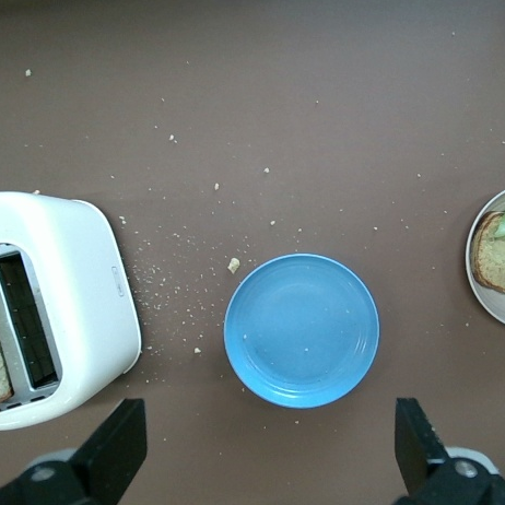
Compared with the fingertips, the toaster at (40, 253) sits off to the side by twenty-three centimetres left.
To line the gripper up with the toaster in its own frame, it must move four centimetres up.
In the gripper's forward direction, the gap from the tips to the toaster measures twenty-three centimetres.
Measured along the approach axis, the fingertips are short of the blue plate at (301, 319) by thirty-nine centimetres.
